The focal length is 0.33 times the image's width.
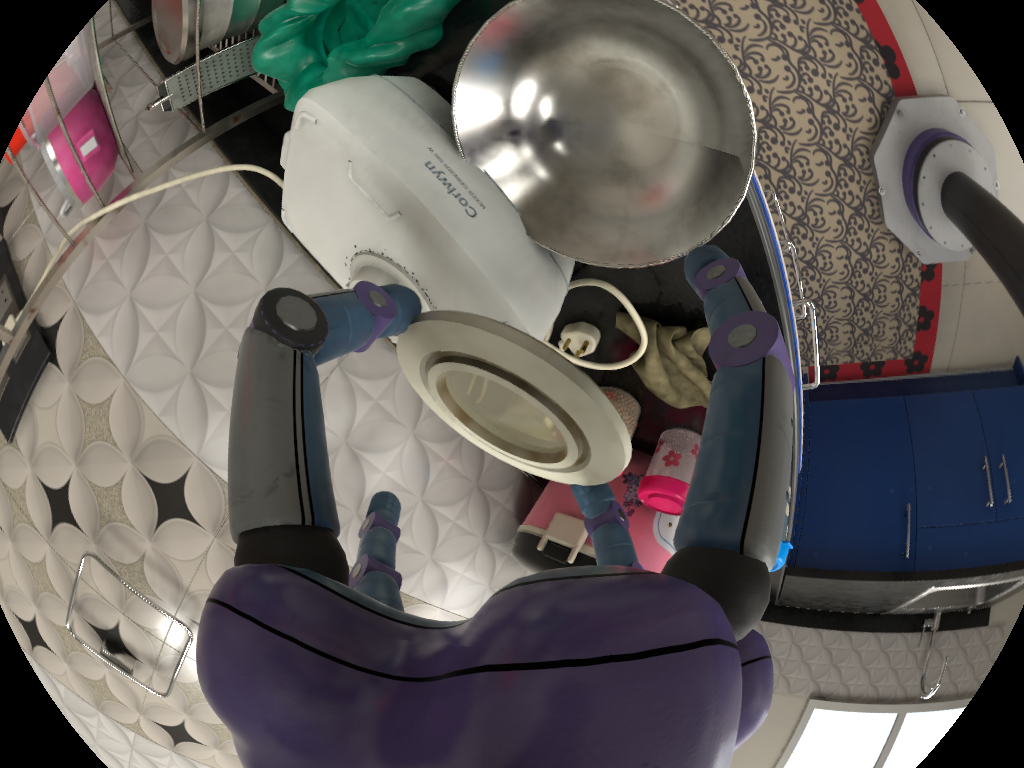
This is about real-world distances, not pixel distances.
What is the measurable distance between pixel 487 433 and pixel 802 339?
1362mm

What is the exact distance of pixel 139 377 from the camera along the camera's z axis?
0.754ft

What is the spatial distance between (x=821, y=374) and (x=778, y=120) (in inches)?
39.45

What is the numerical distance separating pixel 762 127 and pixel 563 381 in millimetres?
1050

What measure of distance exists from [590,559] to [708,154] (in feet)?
1.455

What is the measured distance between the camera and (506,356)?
11.7cm

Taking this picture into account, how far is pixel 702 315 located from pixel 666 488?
0.210m

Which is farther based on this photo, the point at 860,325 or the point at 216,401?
the point at 860,325

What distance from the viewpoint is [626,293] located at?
304 millimetres

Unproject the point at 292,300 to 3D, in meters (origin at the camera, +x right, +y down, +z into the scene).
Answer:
(-0.059, -0.022, 0.075)

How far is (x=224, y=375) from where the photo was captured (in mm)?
314

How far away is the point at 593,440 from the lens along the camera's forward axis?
13.3 cm

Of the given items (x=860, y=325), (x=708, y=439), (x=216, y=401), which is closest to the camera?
(x=708, y=439)

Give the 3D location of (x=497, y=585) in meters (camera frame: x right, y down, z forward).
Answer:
(-0.028, 0.388, 0.567)

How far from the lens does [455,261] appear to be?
0.635 ft

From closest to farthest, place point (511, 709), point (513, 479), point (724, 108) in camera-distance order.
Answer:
1. point (511, 709)
2. point (724, 108)
3. point (513, 479)

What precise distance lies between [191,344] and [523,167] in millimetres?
431

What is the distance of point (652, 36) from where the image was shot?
0.346 ft

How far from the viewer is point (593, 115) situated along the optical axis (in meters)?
0.182

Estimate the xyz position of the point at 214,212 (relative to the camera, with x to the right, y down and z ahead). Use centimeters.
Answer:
(-41.0, -23.6, 29.0)

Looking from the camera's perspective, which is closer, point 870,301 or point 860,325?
point 870,301

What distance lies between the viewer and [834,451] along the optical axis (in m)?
0.766

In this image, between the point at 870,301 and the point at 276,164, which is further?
the point at 870,301
